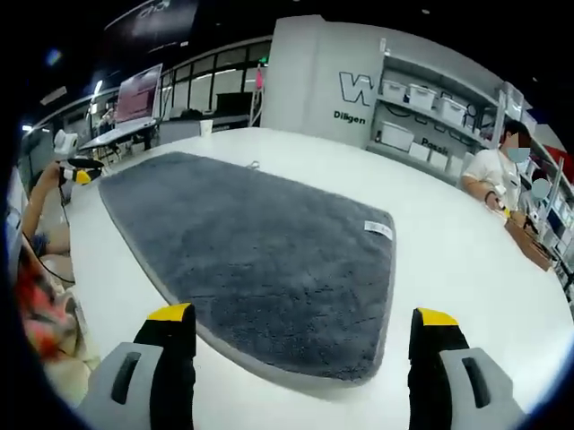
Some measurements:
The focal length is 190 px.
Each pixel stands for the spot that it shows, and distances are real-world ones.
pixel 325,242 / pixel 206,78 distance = 5.11 m.
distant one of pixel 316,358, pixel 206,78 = Pixel 206,78.
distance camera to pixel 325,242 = 0.25 m.
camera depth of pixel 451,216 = 0.42 m.
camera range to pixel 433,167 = 1.68 m.
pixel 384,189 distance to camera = 0.47 m.
